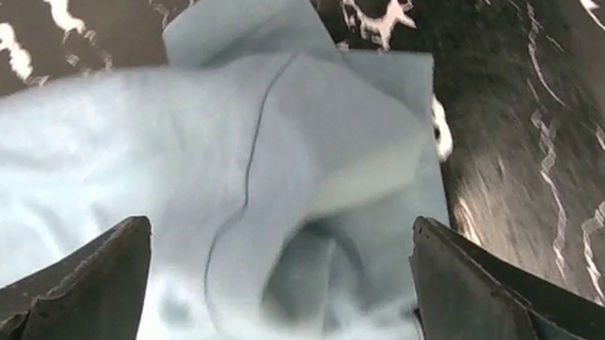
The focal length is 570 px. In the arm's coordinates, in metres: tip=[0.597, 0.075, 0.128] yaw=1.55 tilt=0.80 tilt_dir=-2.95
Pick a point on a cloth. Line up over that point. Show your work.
Cloth: at (274, 153)
Going straight down, the gripper lands at: (319, 193)
Offset right in the picture ≈ -0.019 m
Offset up in the picture ≈ 0.015 m
Picture right, in the arm's axes = (cos(yaw), sin(yaw)) = (cos(1.55), sin(1.55)) = (0.021, 1.000)
Picture up, in the arm's axes = (-sin(yaw), cos(yaw)) = (-1.000, 0.021)
Move = offset right · picture right + offset up · picture up = -0.019 · (0.021, 1.000) + 0.015 · (-1.000, 0.021) = (-0.015, -0.019) m
Target = tip + move = (0.597, 0.075) + (-0.015, -0.019) = (0.582, 0.056) m
Distance to move = √((-0.015)² + (-0.019)²) = 0.024 m
Lined up before the move (within 0.02 m)? 0.024 ≥ 0.02, so no
